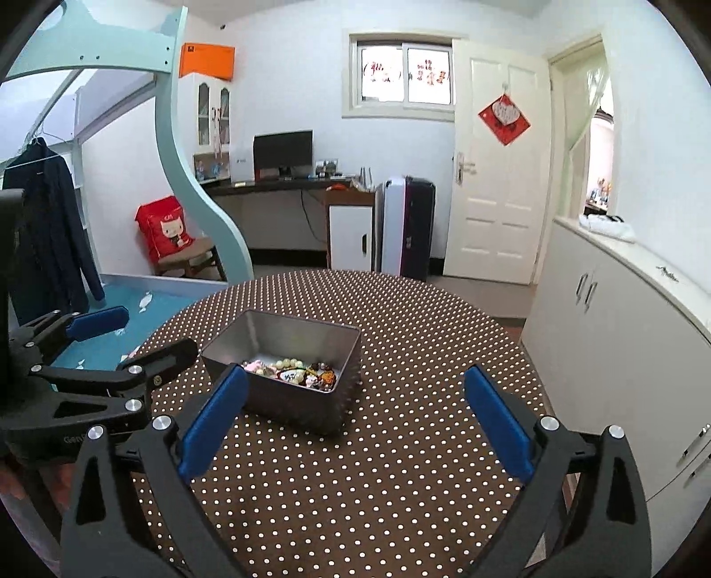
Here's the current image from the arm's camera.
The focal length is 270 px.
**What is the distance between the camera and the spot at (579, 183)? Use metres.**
Its depth is about 1.665 metres.

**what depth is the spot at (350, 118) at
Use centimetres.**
Maybe 186.4 centimetres.

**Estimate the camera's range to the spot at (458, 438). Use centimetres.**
22.7 centimetres, roughly.

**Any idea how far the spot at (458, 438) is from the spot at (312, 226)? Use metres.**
Estimated: 2.281 metres.

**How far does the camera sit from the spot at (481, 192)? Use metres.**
1.876 metres from the camera.

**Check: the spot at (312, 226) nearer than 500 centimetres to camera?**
yep

